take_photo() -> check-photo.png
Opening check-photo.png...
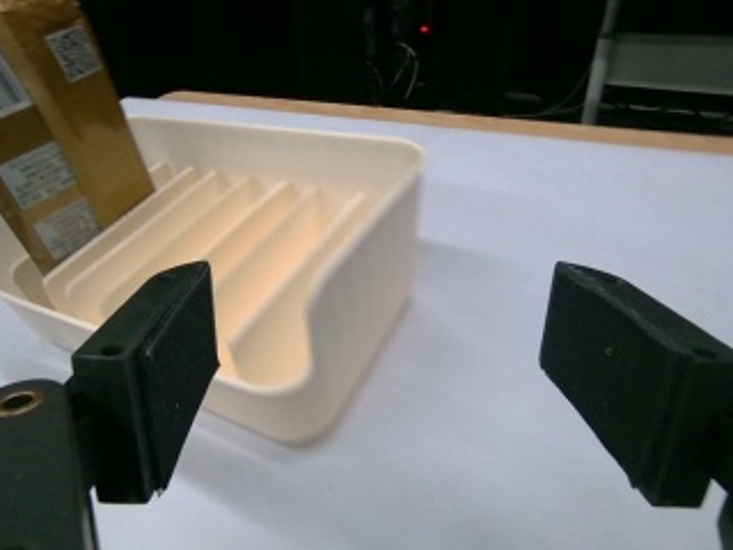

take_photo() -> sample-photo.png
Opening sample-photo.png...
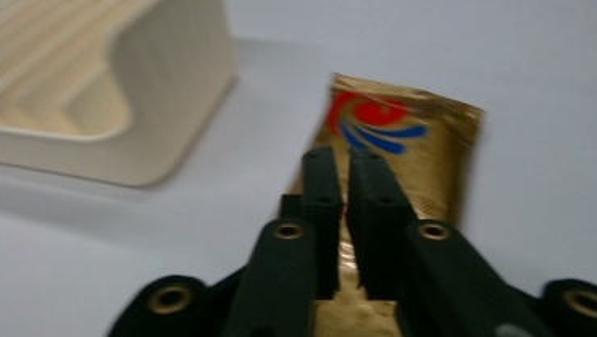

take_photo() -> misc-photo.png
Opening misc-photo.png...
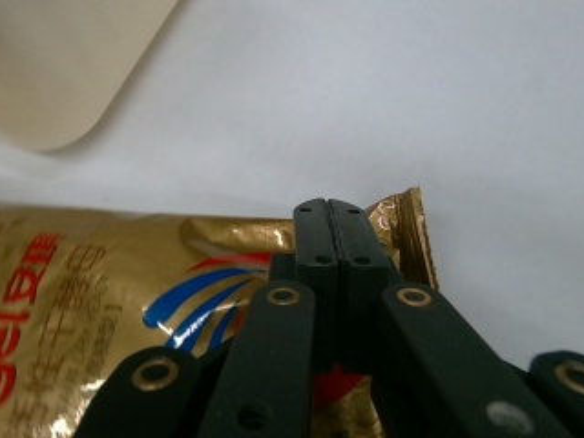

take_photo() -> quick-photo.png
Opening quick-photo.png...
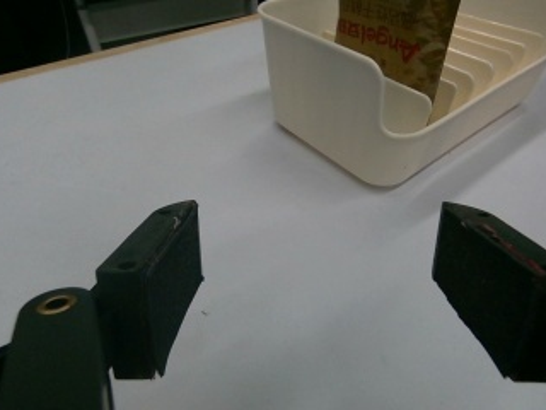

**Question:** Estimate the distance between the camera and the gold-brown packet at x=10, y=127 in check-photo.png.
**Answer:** 0.230 m

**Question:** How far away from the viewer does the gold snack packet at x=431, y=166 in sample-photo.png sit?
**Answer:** 0.189 m

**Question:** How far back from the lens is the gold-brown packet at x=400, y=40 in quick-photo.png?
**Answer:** 0.233 m

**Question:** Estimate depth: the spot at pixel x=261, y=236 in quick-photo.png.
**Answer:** 0.226 m

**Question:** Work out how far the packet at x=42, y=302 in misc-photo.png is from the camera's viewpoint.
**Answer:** 0.098 m

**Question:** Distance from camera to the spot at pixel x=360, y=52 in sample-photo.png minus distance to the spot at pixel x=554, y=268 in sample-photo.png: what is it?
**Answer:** 0.121 m

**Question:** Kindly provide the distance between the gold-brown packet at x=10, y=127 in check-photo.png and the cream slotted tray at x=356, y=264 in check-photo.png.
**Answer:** 0.185 m

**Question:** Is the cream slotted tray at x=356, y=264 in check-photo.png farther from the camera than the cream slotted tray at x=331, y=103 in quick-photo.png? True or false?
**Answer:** False

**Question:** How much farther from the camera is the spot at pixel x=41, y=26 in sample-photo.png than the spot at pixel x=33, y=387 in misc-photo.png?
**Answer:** 0.153 m

